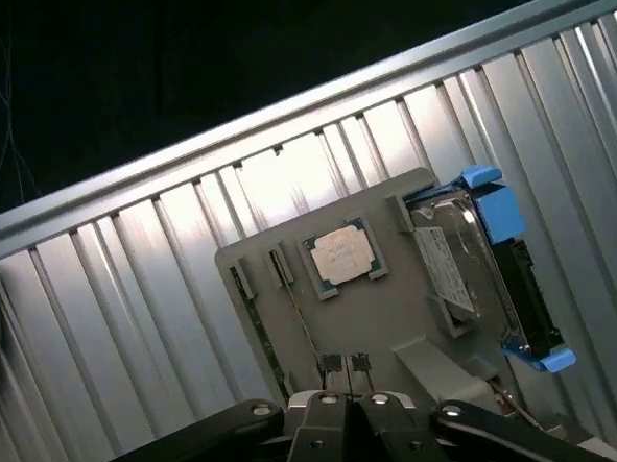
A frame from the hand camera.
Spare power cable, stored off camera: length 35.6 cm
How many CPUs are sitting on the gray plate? Just one
Give an estimate of the distance between the gray tray seen at x=394, y=307 and pixel x=179, y=452. Roughly is fine. Use a full sentence. Pixel x=179, y=452 lies at a distance from the gray tray seen at x=394, y=307 of about 30 cm.
which is deeper the gray tray seen at x=394, y=307 or pixel x=179, y=452
Use a full sentence. Between the gray tray seen at x=394, y=307 and pixel x=179, y=452, the one lying at greater depth is the gray tray seen at x=394, y=307.
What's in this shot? A gripper reaches toward a gray holder plate carrying computer parts, against a ribbed metal panel with a dark area behind it.
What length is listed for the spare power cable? 35.6 cm
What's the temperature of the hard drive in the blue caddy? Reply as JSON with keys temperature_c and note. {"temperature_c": null, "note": "can't tell temperature from a photo"}
Find out if pixel x=517, y=74 is farther than 20 cm from the camera yes
Can you tell how far pixel x=104, y=238 is from the camera? Roughly is fine. Use a full sentence. The estimated depth of pixel x=104, y=238 from the camera is 37 cm.
